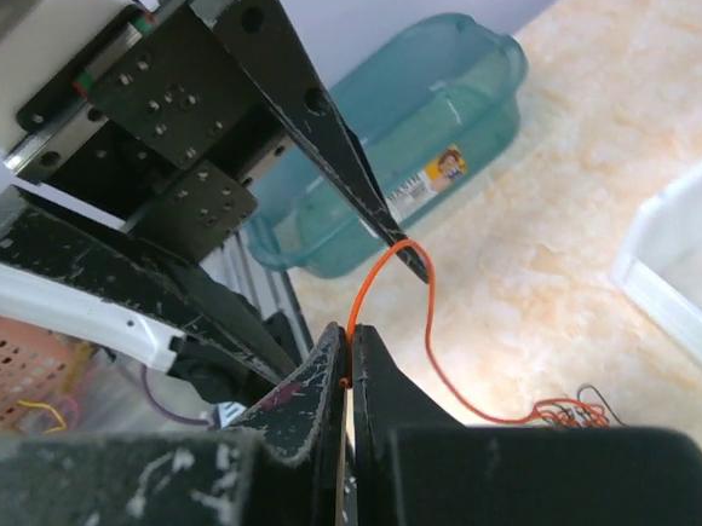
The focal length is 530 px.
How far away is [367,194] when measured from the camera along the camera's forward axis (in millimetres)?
184

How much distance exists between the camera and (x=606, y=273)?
431 mm

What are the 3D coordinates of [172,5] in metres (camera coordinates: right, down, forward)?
(-0.050, -0.073, 0.148)

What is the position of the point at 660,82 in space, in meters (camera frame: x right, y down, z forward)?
(0.310, -0.180, 0.508)

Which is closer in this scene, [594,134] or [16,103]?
[16,103]

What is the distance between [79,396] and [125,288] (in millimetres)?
701

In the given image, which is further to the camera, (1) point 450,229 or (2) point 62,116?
(1) point 450,229

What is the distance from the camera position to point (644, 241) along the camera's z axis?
1.211ft

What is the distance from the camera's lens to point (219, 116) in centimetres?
18.1

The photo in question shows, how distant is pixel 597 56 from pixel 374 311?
38.1 centimetres

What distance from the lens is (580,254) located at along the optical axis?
455 millimetres

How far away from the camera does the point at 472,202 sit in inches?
22.10

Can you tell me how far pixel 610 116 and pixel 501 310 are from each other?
0.771ft

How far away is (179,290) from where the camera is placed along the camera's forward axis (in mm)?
183

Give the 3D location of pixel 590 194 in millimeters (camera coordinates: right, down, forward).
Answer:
(226, -65, 484)

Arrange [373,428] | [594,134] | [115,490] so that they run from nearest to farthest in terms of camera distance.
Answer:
[115,490], [373,428], [594,134]

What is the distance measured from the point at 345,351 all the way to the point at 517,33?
697mm

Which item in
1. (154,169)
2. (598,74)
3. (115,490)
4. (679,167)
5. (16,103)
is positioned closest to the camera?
(115,490)

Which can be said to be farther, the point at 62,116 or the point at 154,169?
the point at 154,169

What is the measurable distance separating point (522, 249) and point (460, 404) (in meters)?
0.159

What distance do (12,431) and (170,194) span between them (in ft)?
2.463

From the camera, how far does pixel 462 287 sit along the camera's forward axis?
510 millimetres

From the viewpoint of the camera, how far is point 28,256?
15.7cm
